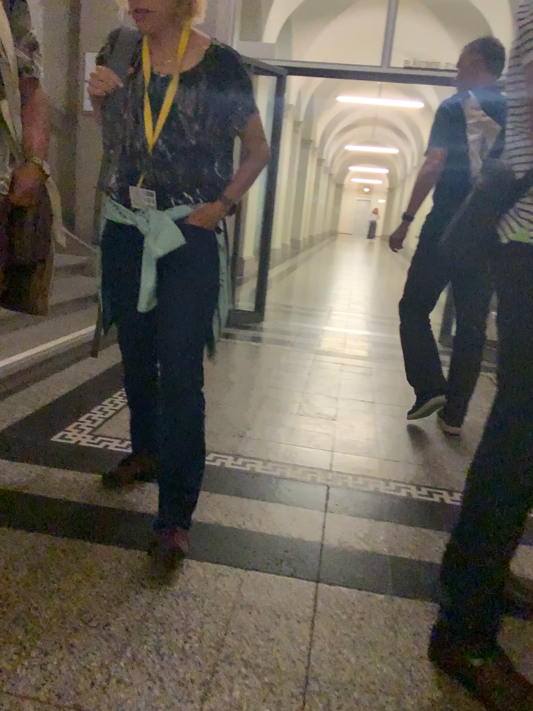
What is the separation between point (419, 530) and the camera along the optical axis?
76.1 inches

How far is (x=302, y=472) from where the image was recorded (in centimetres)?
230

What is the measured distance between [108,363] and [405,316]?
1667 millimetres

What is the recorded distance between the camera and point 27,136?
1.53 m

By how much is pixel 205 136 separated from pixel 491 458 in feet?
3.70

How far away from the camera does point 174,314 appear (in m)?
1.73

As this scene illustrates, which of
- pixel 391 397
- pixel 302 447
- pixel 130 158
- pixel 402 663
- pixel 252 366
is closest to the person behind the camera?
pixel 402 663

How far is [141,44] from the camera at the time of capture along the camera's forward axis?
1.62 meters

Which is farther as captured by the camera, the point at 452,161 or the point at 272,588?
the point at 452,161

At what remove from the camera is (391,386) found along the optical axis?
3596mm

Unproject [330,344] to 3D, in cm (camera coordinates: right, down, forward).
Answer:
(50, -3, 455)

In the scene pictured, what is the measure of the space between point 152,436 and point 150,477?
15cm

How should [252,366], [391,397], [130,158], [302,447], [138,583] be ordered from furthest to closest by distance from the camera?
1. [252,366]
2. [391,397]
3. [302,447]
4. [130,158]
5. [138,583]

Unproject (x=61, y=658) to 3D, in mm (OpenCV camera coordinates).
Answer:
(-433, 658, 1250)

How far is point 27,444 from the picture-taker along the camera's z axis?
2287 mm

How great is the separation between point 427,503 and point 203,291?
1.14 m

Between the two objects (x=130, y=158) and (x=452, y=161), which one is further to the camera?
(x=452, y=161)

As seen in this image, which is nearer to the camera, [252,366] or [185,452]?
[185,452]

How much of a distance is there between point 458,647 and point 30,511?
127 cm

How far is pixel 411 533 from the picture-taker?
75.1 inches

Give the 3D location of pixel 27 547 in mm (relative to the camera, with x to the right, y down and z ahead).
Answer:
(-655, 549, 1624)

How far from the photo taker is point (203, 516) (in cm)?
188

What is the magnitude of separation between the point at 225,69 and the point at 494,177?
2.58ft
